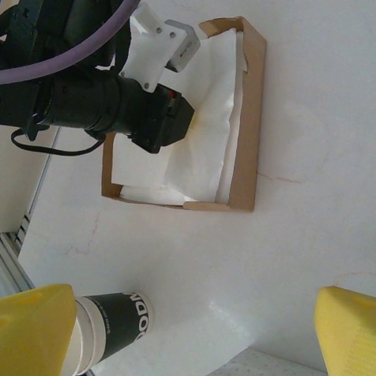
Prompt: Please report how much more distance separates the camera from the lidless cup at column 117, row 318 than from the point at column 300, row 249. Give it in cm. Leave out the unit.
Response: 5.6

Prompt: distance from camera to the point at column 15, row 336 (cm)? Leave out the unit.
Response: 6.5

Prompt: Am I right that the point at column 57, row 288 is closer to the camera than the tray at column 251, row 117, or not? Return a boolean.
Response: true

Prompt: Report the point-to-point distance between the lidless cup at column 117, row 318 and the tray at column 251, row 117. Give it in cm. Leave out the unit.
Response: 28.6

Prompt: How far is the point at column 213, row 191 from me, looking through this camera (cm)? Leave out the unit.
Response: 36.4

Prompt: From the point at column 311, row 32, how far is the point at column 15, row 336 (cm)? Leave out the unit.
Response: 37.7

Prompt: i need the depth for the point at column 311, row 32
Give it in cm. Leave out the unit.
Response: 33.4

